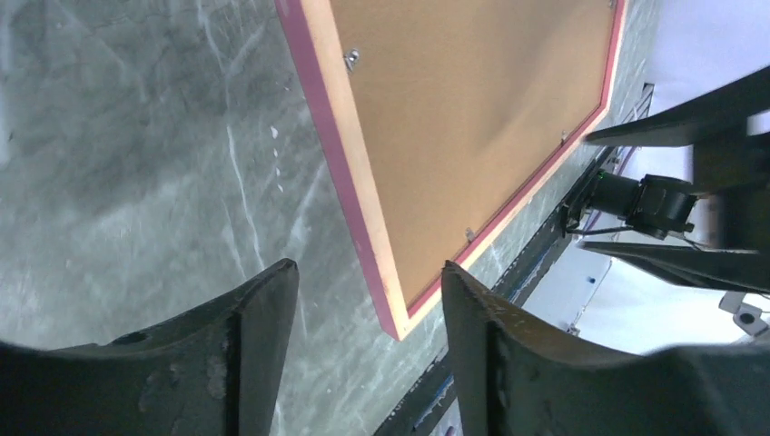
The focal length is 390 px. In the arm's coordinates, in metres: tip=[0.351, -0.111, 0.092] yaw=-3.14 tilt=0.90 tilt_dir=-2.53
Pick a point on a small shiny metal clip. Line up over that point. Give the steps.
Small shiny metal clip: at (350, 59)
Going straight down, the gripper lands at: (256, 206)
Offset right in the image ≈ 0.056 m
Offset up in the image ≈ 0.070 m
Image right, in the arm's axes = (cos(yaw), sin(yaw)) = (cos(-3.14), sin(-3.14)) = (-1.000, -0.002)
Image up, in the arm's axes = (-sin(yaw), cos(yaw)) = (0.002, -1.000)
Move = offset right · image right + offset up · image up = 0.056 · (-1.000, -0.002) + 0.070 · (0.002, -1.000) = (-0.056, -0.070) m
Goal = tip + move = (0.351, -0.111) + (-0.056, -0.070) = (0.295, -0.181) m
Length of the move = √((-0.056)² + (-0.070)²) = 0.090 m
Lined up to begin with (within 0.02 m)? 0.090 ≥ 0.02, so no
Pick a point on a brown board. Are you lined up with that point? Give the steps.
Brown board: at (472, 110)
Going straight down, the gripper lands at: (256, 206)
Offset right in the image ≈ 0.183 m
Offset up in the image ≈ 0.032 m
Image right, in the arm's axes = (cos(yaw), sin(yaw)) = (cos(-3.14), sin(-3.14)) = (-1.000, -0.002)
Image up, in the arm's axes = (-sin(yaw), cos(yaw)) = (0.002, -1.000)
Move = offset right · image right + offset up · image up = 0.183 · (-1.000, -0.002) + 0.032 · (0.002, -1.000) = (-0.183, -0.032) m
Goal = tip + move = (0.351, -0.111) + (-0.183, -0.032) = (0.168, -0.143) m
Length of the move = √((-0.183)² + (-0.032)²) = 0.186 m
Lined up (within 0.02 m)? 0.186 ≥ 0.02, so no
